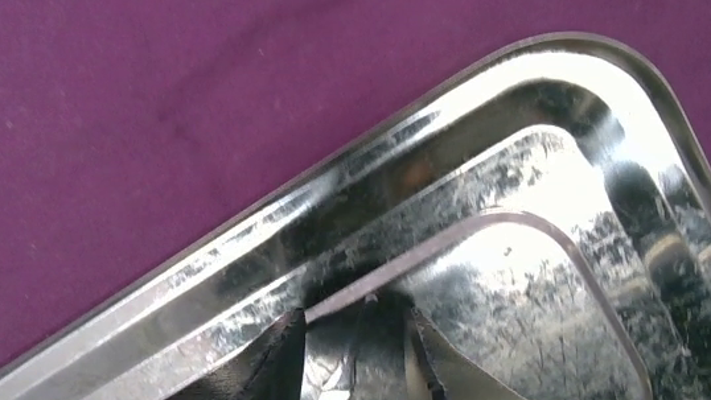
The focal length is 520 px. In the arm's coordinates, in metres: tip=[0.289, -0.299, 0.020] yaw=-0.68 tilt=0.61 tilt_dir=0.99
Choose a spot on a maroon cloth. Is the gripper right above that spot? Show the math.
Maroon cloth: pixel (159, 62)
Going straight down, the gripper lands at: (356, 311)
Offset right in the image ≈ -0.052 m
Offset up in the image ≈ 0.070 m
Image right, in the arm's axes = (cos(yaw), sin(yaw)) = (cos(-0.68), sin(-0.68)) = (0.778, -0.629)
Image up, in the arm's axes = (-sin(yaw), cos(yaw)) = (0.629, 0.778)
Move = offset right × image right + offset up × image up = -0.052 × (0.778, -0.629) + 0.070 × (0.629, 0.778) = (0.004, 0.087) m
Target = tip + move = (0.289, -0.299) + (0.004, 0.087) = (0.293, -0.212) m
Distance to move = √(0.004² + 0.087²) = 0.087 m
Lined up (within 0.02 m)? 0.087 ≥ 0.02, so no
